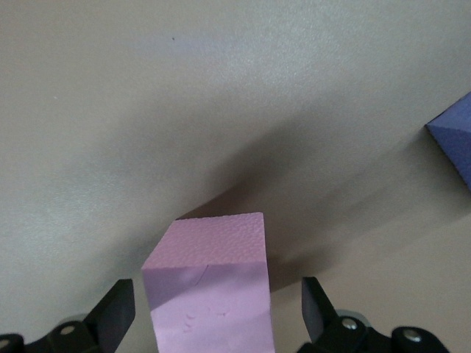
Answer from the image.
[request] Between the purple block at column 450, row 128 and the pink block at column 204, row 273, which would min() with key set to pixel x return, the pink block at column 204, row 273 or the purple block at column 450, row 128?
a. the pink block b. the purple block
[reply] a. the pink block
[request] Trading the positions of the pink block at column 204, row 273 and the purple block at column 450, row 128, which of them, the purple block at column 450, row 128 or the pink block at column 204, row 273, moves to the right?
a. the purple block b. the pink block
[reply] b. the pink block
